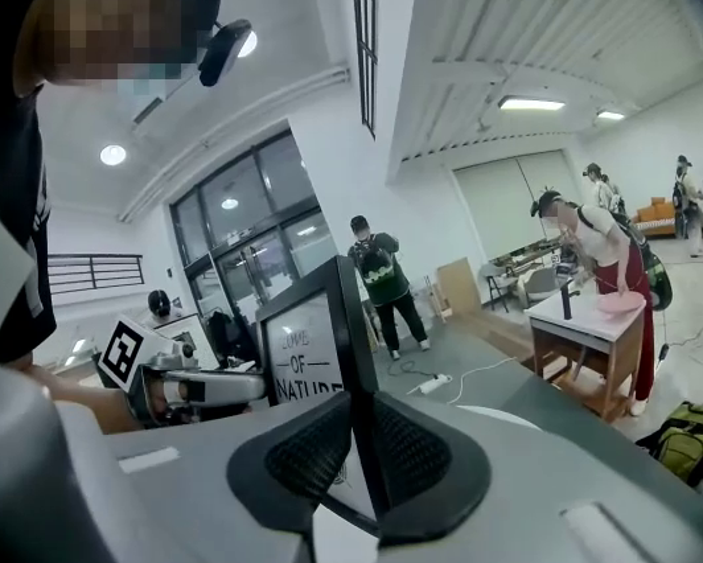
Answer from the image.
Query: Say whether the surface at (402, 245) is located less than 510 centimetres from the camera that shot this. True or false?
Result: true
Query: What depth does the camera see the surface at (521, 151) at? Roughly is fine. Write numbers in words.
Result: two hundred ninety-four centimetres
Query: Checking: how far is the surface at (352, 237) from my camera right now? Roughly is fine. Write numbers in words.
Result: three hundred thirty-two centimetres
Query: The surface at (352, 237) from the surface at (402, 245), distance? Roughly is fine. Write numbers in words.
Result: eighty-five centimetres
Query: Which of the surface at (415, 255) and the surface at (223, 192) is at the greater distance from the camera?
Result: the surface at (223, 192)
Query: Straight-line distance, the surface at (385, 298) to the surface at (196, 399)? Roughly is fine. Write numbers in words.
Result: two hundred nine centimetres
Query: I need to know if the surface at (385, 298) is closer than 300 centimetres to the camera. True or false?
Result: true
Query: From where this photo was taken, how far away is the surface at (196, 399)? Roughly is fine. Write numbers in words.
Result: sixteen centimetres
